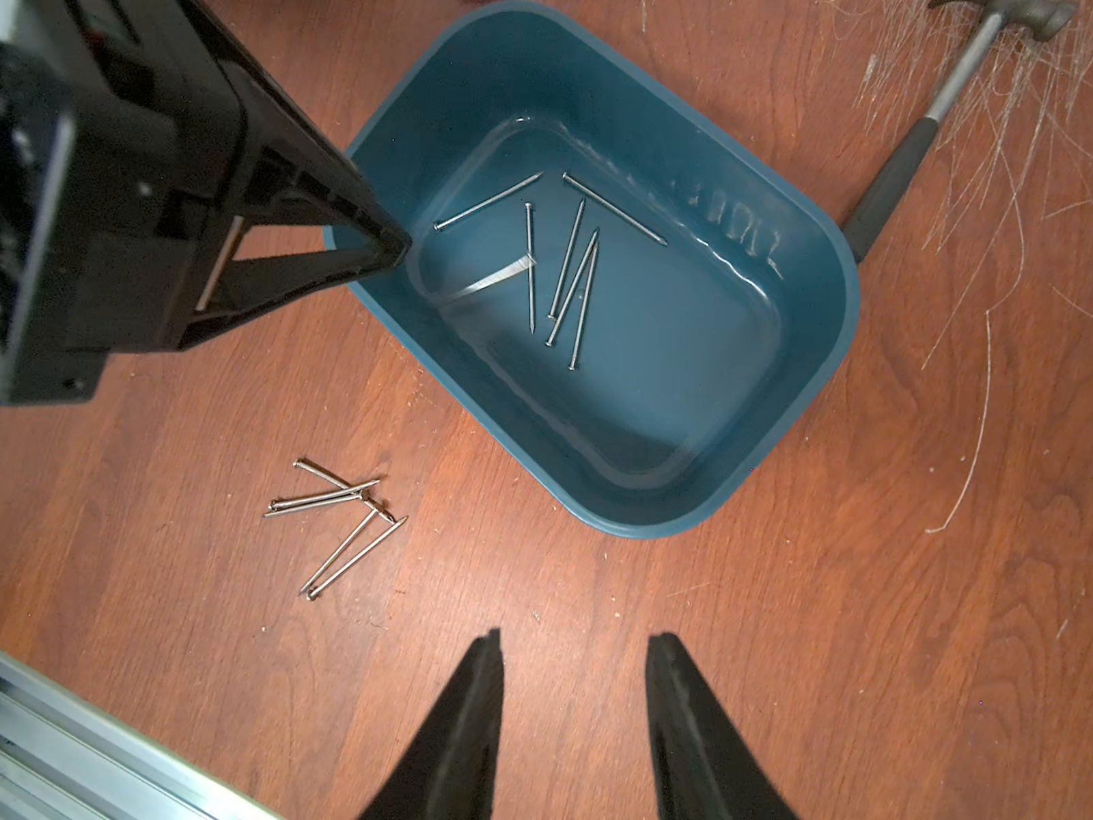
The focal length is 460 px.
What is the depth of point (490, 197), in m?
0.279
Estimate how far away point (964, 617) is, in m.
0.228
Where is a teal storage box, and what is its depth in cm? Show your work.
Location: (762, 236)
Endpoints: (387, 98), (784, 436)
Size in the image = √((784 - 387)² + (436 - 98)²) = 521 px
True size ≈ 24.1 cm
Depth = focal length × true size / size in the image = 460 × 24.1 / 521 = 21.3 cm
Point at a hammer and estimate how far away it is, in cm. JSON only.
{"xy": [929, 125], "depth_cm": 24.2}
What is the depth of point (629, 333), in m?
0.259
